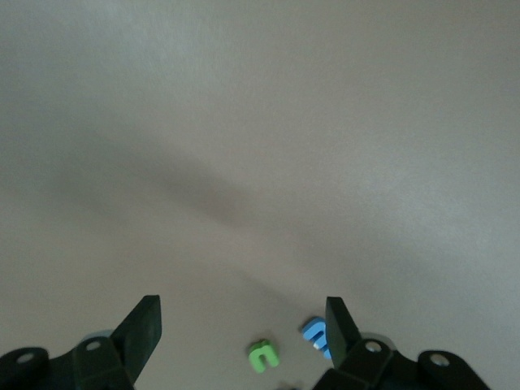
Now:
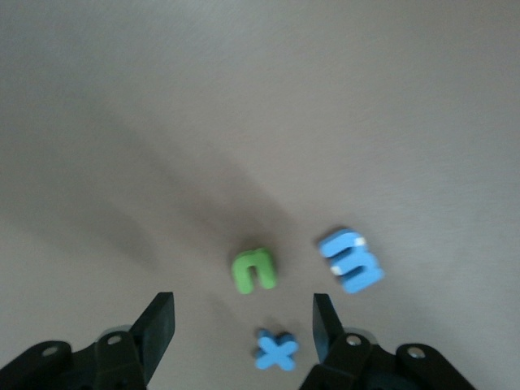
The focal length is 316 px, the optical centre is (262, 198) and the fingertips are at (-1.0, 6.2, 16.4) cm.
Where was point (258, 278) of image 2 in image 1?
[267, 361]
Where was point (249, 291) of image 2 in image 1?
[262, 370]
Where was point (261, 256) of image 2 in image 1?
[266, 347]
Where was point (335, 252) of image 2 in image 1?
[313, 335]
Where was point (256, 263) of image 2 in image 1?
[264, 352]
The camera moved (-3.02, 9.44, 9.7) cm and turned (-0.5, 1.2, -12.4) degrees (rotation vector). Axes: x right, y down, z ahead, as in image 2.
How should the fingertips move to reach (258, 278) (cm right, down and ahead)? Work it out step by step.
Same point in image 1: (267, 361)
Lens distortion: small
Without the rotation = (267, 361) rotated by (0.5, -1.2, 12.4) degrees = (226, 354)
Disparity in y = 354 - 278 = 76 px
Pixels from centre = 354 - 198 = 156 px
Depth = (focal length * move down - pixels from centre * move ahead) / disparity = (316 * 9.44 - 156 * 9.7) / 76 = (2983.04 - 1513.2) / 76 = 1469.84 / 76 = 19.3 cm
Right of the camera = (x - centre x) * depth / focal length = (258 - 262) * 19.3 / 316 = -0.2 cm
Down from the camera = (y - centre y) * depth / focal length = (278 - 198) * 19.3 / 316 = 4.9 cm
Offset = (right, down, depth) - fingertips = (-0.2, 4.9, 19.3) - (-1.0, 6.2, 16.4) = (0.8, -1.3, 2.9) cm
If I closed now, would that point be between the fingertips? no
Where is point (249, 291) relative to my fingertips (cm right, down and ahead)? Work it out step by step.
Same point in image 1: (262, 370)
Lens distortion: small
Without the rotation = (262, 370) rotated by (0.5, -1.2, 12.4) degrees = (219, 362)
Disparity in y = 362 - 291 = 71 px
Pixels from centre = 362 - 198 = 164 px
Depth = (focal length * move down - pixels from centre * move ahead) / disparity = (316 * 9.44 - 164 * 9.7) / 71 = (2983.04 - 1590.8) / 71 = 1392.24 / 71 = 19.6 cm
Right of the camera = (x - centre x) * depth / focal length = (249 - 262) * 19.6 / 316 = -0.8 cm
Down from the camera = (y - centre y) * depth / focal length = (291 - 198) * 19.6 / 316 = 5.8 cm
Offset = (right, down, depth) - fingertips = (-0.8, 5.8, 19.6) - (-1.0, 6.2, 16.4) = (0.2, -0.4, 3.2) cm
If I closed now, would that point be between the fingertips? no
